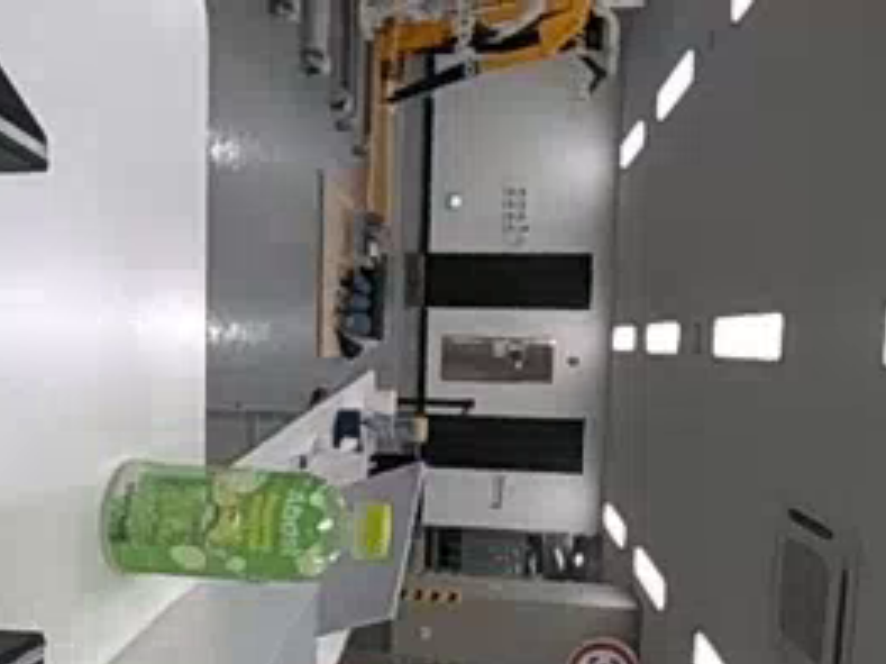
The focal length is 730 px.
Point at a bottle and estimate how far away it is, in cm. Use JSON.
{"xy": [200, 520], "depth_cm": 38.2}
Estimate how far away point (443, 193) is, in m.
11.178
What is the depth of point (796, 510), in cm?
402.1
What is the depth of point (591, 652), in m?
4.590
